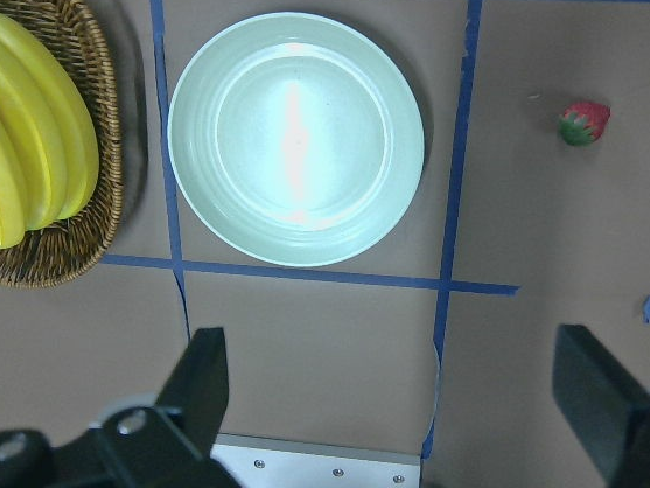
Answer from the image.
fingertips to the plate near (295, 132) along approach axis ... 283 mm
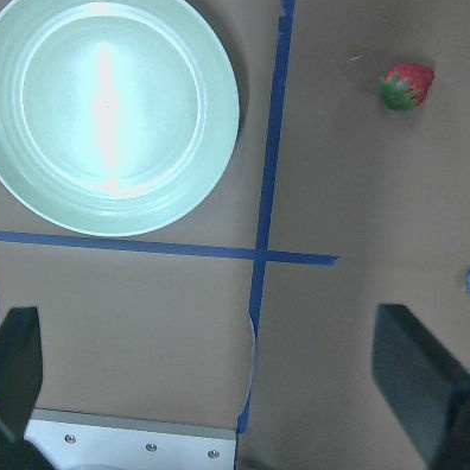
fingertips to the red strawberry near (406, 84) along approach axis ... 231 mm
